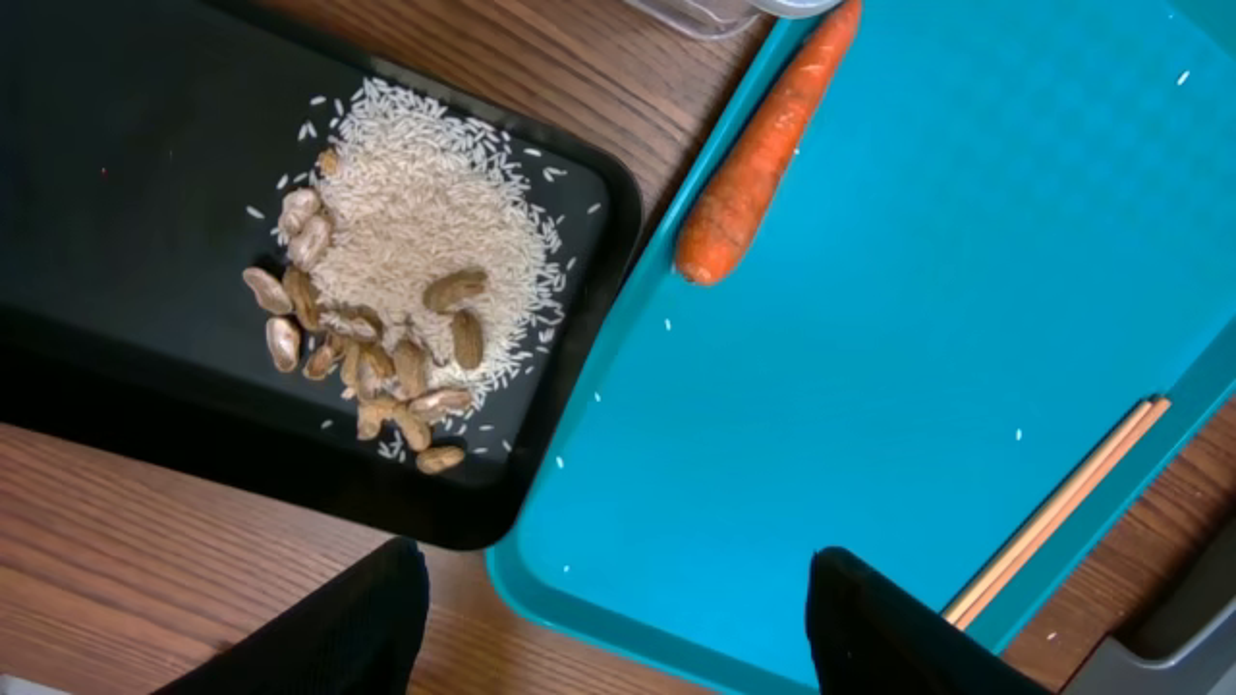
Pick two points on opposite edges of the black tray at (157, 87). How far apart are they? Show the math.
True size ~ 18.6 cm
Edge pixels: (218, 480), (341, 45)
Size in pixels = sqrt((341 - 218)**2 + (480 - 45)**2) = 452 px
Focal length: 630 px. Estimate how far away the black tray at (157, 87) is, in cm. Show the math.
Depth = focal length * true size / size in pixels = 630 * 18.6 / 452 = 25.9 cm
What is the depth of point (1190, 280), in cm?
31.0
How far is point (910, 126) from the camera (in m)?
0.27
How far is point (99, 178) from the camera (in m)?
0.25
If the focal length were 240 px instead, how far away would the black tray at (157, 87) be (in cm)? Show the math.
Depth = focal length * true size / size in pixels = 240 * 18.6 / 452 = 9.9 cm
